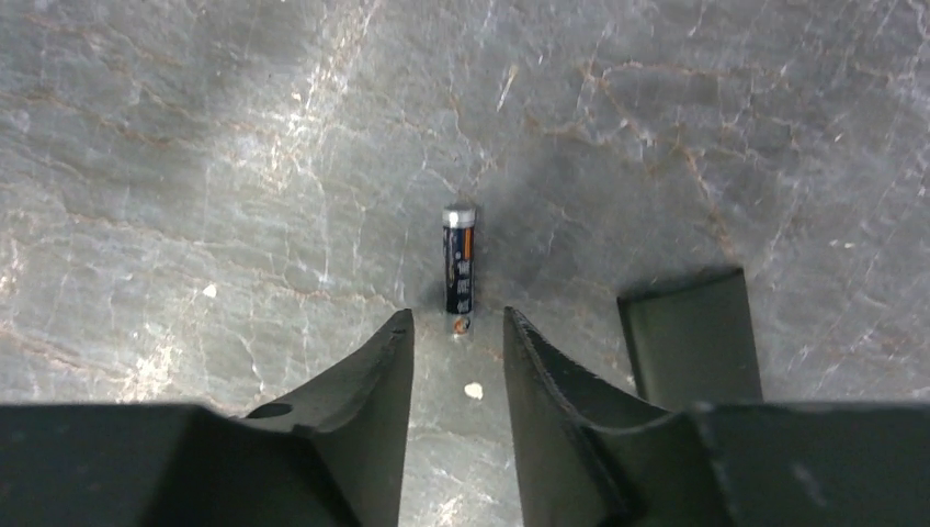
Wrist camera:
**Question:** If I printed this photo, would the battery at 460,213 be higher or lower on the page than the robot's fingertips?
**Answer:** higher

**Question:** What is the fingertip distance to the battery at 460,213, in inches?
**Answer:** 1.3

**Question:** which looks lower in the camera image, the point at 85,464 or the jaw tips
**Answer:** the point at 85,464

